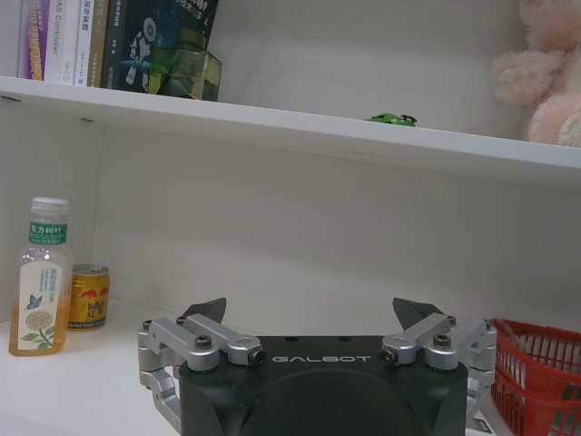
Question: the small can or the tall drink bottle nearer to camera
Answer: For the small can versus the tall drink bottle, closer to the camera is the tall drink bottle.

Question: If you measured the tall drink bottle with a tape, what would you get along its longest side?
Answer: The longest visible dimension of the tall drink bottle is 0.204 m.

